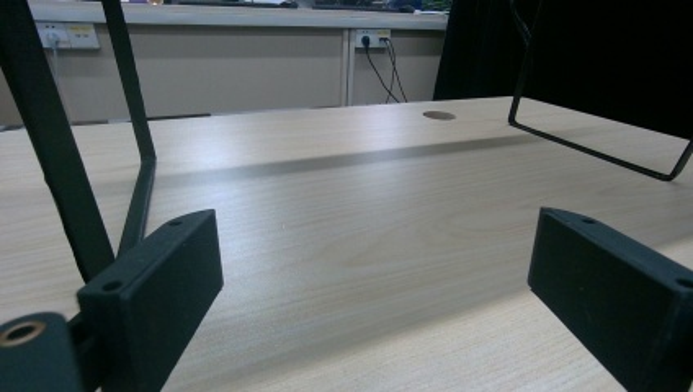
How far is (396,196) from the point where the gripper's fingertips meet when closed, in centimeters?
24.6

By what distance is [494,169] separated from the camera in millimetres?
434

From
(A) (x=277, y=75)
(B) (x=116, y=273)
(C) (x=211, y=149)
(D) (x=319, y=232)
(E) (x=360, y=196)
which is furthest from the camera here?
(A) (x=277, y=75)

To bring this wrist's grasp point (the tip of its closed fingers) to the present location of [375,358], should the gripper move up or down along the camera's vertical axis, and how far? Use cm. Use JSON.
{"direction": "down", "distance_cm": 8.0}

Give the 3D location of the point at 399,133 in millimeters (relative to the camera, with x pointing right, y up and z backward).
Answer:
(85, 97, -548)

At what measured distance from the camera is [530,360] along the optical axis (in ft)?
0.624

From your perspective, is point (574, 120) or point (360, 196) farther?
point (574, 120)

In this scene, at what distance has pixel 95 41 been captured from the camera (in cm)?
138.5

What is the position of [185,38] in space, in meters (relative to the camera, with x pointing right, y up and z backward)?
(-0.674, 0.667, -1.489)

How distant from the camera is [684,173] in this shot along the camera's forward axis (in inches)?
17.57

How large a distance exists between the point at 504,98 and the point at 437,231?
2.127ft

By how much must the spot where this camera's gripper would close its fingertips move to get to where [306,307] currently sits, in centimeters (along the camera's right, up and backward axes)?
(-3.4, -6.2, -10.4)

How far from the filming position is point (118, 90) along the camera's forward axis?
1499mm

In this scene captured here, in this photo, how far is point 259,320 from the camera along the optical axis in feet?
0.674

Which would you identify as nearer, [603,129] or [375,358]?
[375,358]

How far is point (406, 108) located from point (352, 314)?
1.789 feet

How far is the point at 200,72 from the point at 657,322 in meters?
1.755

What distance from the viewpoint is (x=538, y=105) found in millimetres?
775

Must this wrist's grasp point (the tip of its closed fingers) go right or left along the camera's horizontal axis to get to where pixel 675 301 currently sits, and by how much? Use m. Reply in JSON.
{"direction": "right", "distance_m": 0.048}

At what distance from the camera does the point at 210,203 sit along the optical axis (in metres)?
0.323

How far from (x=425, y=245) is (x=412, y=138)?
0.282 meters

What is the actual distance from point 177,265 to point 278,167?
0.335 metres

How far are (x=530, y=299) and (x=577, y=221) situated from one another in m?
0.168

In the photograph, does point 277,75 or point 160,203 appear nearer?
point 160,203

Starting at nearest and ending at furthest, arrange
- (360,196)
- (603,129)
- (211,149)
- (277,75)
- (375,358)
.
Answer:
(375,358), (360,196), (211,149), (603,129), (277,75)

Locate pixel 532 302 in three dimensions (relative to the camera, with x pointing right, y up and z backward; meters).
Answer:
(0.121, -0.070, -0.228)

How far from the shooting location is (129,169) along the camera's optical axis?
0.379 meters
